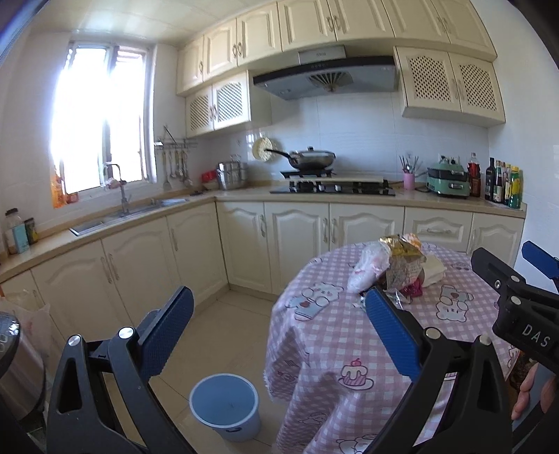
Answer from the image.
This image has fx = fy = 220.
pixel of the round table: Not in this picture
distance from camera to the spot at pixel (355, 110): 1.39 m
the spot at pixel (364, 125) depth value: 1.40 m
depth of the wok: 1.32 m
